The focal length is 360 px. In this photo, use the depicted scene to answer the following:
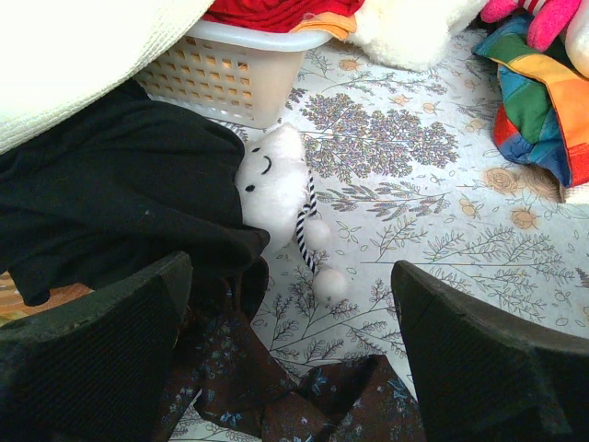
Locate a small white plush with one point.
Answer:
[271, 180]

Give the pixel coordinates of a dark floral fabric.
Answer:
(276,387)

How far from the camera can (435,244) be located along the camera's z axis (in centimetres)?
28.4

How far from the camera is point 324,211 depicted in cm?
29.8

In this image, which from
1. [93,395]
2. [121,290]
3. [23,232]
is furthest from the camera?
[23,232]

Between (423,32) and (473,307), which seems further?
(423,32)

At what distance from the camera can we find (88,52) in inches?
6.22

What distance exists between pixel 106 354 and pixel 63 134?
0.134 metres

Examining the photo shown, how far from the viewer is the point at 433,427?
107 millimetres

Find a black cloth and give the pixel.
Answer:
(110, 203)

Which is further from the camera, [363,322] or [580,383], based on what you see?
[363,322]

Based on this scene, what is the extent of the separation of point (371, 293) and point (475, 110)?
0.231 metres

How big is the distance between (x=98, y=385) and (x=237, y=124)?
0.900 feet

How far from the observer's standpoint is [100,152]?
0.180 m

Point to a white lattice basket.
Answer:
(230, 78)

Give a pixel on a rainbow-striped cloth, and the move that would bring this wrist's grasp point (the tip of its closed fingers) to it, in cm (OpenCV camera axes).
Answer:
[543, 110], offset (21.9, -11.7, 15.8)

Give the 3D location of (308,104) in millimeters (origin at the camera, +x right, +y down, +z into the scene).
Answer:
(16, -124, 362)

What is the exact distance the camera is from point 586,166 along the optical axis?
28.6 cm

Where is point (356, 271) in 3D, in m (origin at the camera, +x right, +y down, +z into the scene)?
(0.047, 0.033, 0.269)

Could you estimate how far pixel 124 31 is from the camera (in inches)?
6.29

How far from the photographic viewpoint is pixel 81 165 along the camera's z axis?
17.4 centimetres

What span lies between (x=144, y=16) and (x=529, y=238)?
30.6 centimetres
